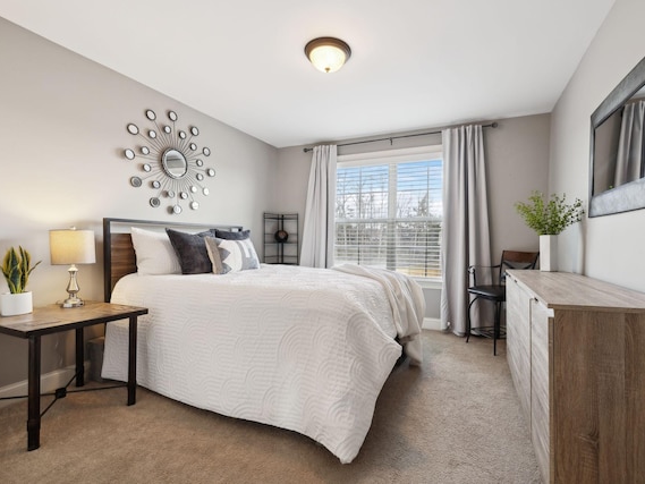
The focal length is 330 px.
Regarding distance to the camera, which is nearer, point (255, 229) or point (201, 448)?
point (201, 448)

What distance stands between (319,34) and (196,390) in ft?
8.04

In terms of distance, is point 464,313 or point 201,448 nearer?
point 201,448

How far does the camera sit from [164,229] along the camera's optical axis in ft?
10.7

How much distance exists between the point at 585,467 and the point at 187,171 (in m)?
3.67

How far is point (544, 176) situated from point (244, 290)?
343cm

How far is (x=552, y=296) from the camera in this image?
4.37 ft

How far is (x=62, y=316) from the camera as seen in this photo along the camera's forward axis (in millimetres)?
1997

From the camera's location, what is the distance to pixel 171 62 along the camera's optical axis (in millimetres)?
2667

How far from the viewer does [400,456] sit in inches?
63.5

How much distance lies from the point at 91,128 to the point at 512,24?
3.16m

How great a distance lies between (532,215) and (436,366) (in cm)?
146

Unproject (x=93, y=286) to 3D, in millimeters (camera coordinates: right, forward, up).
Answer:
(-1825, 2716, -353)

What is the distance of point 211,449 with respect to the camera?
1694 mm

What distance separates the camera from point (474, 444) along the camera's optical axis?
1697 mm

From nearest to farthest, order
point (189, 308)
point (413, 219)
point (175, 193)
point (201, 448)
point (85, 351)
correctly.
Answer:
point (201, 448) → point (189, 308) → point (85, 351) → point (175, 193) → point (413, 219)

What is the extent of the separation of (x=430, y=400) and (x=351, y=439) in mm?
919

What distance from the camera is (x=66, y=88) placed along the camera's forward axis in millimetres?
2521

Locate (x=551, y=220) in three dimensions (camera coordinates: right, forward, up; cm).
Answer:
(178, 247, 17)

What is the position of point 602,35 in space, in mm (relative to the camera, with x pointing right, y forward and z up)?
(1794, 2024, 1320)

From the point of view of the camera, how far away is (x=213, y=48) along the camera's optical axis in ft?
8.00

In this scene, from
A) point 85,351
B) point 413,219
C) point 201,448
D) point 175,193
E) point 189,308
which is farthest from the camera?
point 413,219
